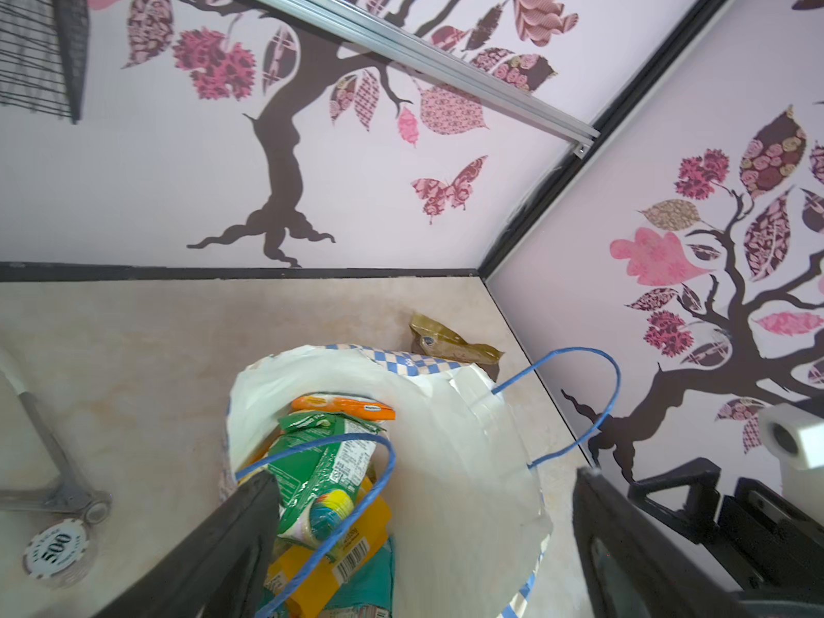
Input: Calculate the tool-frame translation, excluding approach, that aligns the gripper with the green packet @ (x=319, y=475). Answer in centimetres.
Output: To center the green packet @ (x=319, y=475) on the tool axis, the gripper moves 11.0 cm left and 24.2 cm down.
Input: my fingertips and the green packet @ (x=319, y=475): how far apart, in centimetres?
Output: Right now, the green packet @ (x=319, y=475) is 32.6 cm from the gripper tips.
